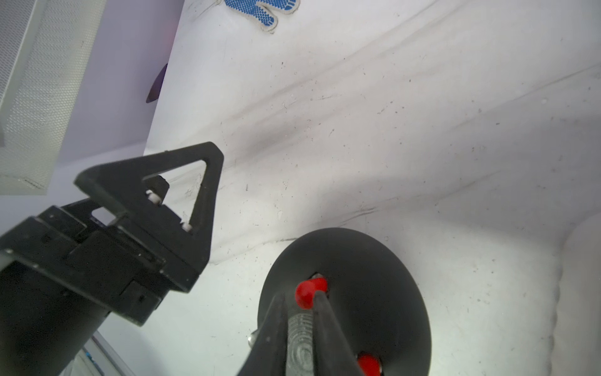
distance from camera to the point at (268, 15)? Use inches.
13.0 in from the camera.
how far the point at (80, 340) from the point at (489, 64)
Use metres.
0.354 m
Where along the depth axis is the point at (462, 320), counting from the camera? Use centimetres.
Somewhere near 17.5 cm.
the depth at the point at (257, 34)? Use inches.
That's 13.4 in.
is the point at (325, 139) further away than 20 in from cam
no
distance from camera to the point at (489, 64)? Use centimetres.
Roughly 19.7 cm from the viewpoint.
